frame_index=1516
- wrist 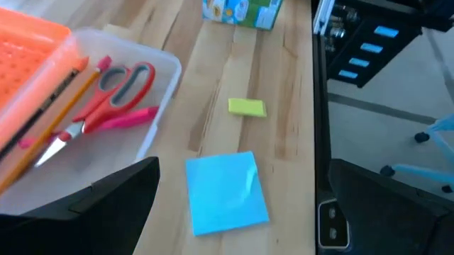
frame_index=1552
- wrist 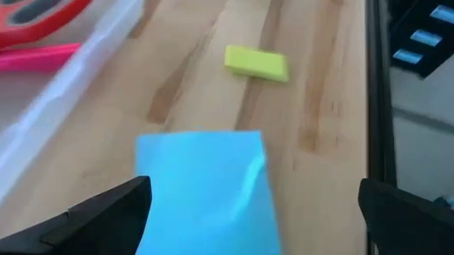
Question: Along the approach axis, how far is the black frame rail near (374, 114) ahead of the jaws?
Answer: Approximately 11.7 cm.

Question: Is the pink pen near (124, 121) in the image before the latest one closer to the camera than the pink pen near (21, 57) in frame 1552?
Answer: No.

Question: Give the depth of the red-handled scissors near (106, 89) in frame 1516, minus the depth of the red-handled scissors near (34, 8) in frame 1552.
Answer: 9.4 cm.

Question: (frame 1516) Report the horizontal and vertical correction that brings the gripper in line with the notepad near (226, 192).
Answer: 1.3 cm left; 8.8 cm down.

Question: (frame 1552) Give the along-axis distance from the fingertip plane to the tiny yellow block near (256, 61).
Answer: Approximately 12.7 cm.

